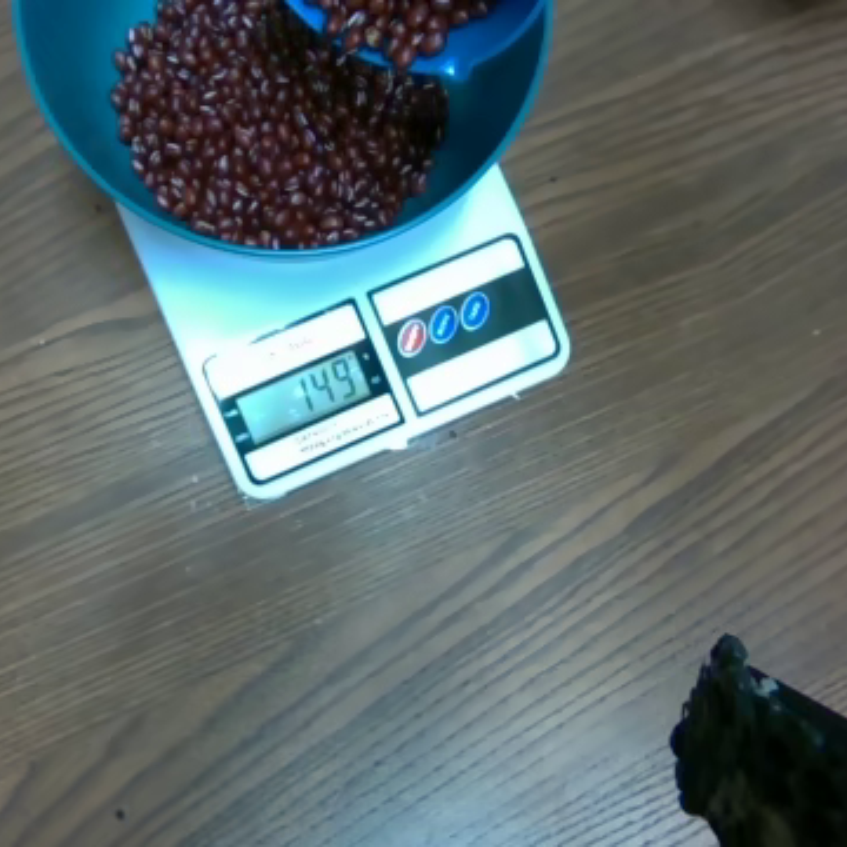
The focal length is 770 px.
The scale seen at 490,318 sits 10 in from the gripper's fingertips.
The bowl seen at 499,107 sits 9 in from the gripper's fingertips.
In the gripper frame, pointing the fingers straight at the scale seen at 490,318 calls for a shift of 3 in to the right and 1 in down.
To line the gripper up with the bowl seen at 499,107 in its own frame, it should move 2 in to the right and 2 in up.
